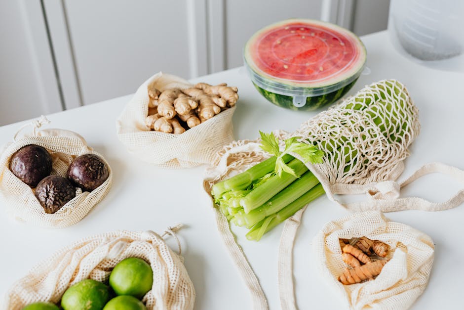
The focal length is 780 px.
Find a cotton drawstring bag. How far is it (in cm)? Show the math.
Pixel: (171, 143)
Endpoints: (119, 117), (229, 142)
Apparent span = √((229 − 119)² + (142 − 117)²) = 113 px
Real span ≈ 17.3 cm
Distance from the camera = focal length × real span ÷ apparent span = 780 × 17.3 ÷ 113 = 119.4 cm
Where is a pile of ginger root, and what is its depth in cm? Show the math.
Pixel: (186, 106)
Endpoints: (145, 119), (237, 94)
Apparent span = √((237 − 145)² + (119 − 94)²) = 95 px
Real span ≈ 14.7 cm
Distance from the camera = focal length × real span ÷ apparent span = 780 × 14.7 ÷ 95 = 120.7 cm
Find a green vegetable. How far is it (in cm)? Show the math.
Pixel: (293, 177)
Endpoints: (226, 215), (406, 98)
Apparent span = √((406 − 226)² + (215 − 98)²) = 215 px
Real span ≈ 30.6 cm
Distance from the camera = focal length × real span ÷ apparent span = 780 × 30.6 ÷ 215 = 111.0 cm
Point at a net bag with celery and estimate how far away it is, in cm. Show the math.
Pixel: (316, 158)
Endpoints: (215, 204), (416, 112)
Apparent span = √((416 − 215)² + (204 − 112)²) = 221 px
Real span ≈ 32.8 cm
Distance from the camera = focal length × real span ÷ apparent span = 780 × 32.8 ÷ 221 = 115.8 cm
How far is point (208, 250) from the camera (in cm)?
106.9
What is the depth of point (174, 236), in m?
1.074
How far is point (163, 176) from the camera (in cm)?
117.5
